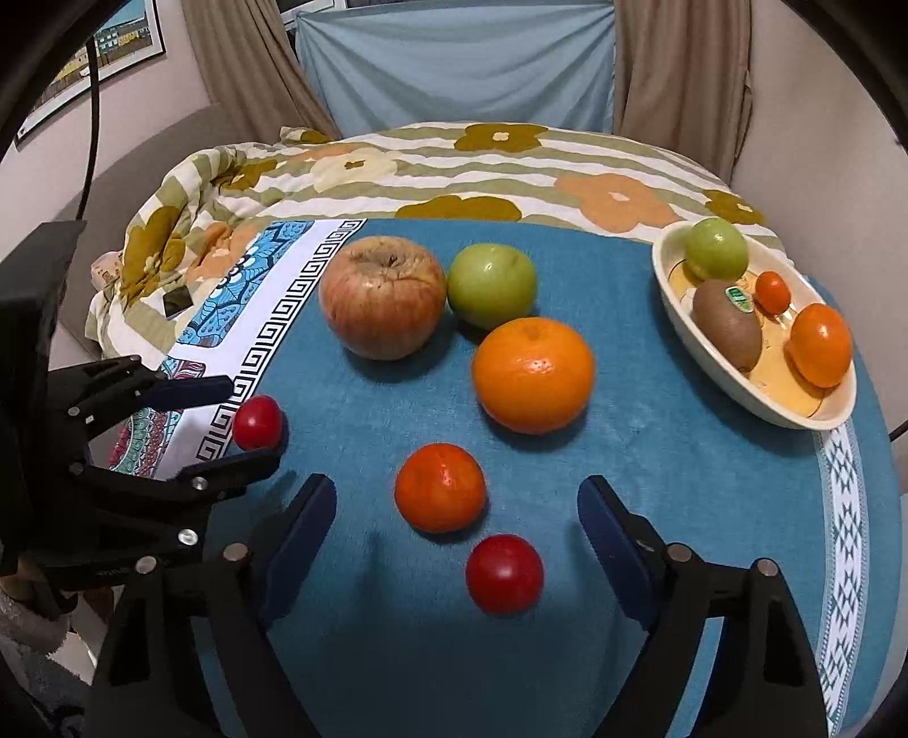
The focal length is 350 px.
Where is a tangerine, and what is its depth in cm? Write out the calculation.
Position in the image: (440, 487)
Edge pixels: (394, 502), (484, 476)
Size in pixels = √((484 - 394)² + (502 - 476)²) = 94 px
Actual size ≈ 3.8 cm
Distance = focal length × actual size / size in pixels = 350 × 3.8 / 94 = 14.1 cm
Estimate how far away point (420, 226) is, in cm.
29.4
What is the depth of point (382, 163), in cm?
81.0
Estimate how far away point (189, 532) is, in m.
0.093
